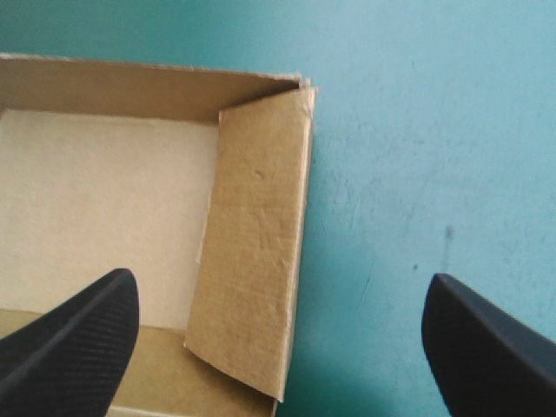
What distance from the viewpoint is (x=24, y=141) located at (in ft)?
1.27

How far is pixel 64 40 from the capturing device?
40.0 centimetres

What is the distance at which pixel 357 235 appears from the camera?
34.2 centimetres

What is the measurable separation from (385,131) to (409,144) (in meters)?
0.02

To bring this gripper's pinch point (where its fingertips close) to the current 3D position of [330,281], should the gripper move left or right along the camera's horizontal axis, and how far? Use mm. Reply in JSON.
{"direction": "right", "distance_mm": 41}

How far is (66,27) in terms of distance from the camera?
1.320ft

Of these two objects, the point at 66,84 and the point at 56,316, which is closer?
the point at 56,316

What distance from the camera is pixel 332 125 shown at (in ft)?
1.18

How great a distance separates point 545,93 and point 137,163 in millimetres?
338

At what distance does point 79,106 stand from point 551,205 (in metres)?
0.39

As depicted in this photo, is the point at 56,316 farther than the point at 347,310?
No

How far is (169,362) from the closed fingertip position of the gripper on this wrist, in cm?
20.3

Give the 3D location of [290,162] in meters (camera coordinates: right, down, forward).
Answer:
(0.008, -0.015, 0.251)

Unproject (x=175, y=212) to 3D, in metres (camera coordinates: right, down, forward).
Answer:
(-0.085, 0.020, 0.361)

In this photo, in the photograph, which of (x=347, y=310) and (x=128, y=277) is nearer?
(x=128, y=277)

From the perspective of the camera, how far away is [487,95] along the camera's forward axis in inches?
13.70

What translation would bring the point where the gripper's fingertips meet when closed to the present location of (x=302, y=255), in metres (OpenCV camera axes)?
(0.020, 0.022, 0.222)

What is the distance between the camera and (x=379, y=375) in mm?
324

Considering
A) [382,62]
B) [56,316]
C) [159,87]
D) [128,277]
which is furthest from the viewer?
[382,62]

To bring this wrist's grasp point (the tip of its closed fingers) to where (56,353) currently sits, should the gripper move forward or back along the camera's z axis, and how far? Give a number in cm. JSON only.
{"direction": "back", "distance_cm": 4.2}

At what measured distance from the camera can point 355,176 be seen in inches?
13.77

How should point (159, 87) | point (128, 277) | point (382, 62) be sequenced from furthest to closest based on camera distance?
point (382, 62) > point (159, 87) > point (128, 277)

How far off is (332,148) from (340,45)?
0.09 metres

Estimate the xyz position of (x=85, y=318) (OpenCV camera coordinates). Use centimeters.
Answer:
(-4.0, 2.8, 9.1)

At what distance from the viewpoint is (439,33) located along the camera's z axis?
0.36 metres

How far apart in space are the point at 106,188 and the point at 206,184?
0.09 metres

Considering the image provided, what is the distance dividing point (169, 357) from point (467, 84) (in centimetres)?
31.0
